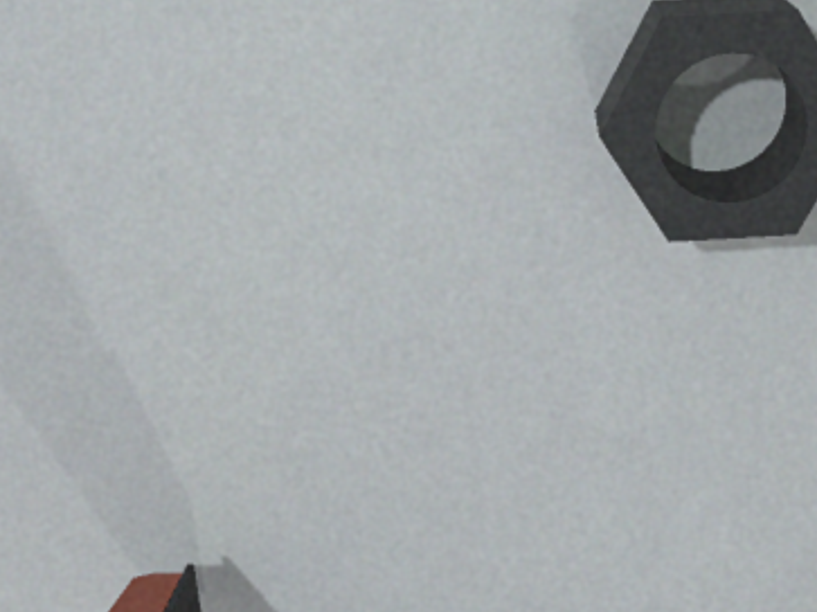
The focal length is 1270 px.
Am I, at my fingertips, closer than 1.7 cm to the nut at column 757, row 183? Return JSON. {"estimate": false}
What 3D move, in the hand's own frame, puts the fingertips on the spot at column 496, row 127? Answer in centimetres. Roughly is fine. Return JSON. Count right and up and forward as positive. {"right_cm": -2, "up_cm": 4, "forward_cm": 1}
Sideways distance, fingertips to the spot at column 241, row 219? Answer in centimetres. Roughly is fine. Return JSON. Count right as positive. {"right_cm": -4}
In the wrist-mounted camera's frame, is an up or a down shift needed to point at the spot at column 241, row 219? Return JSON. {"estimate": "up"}
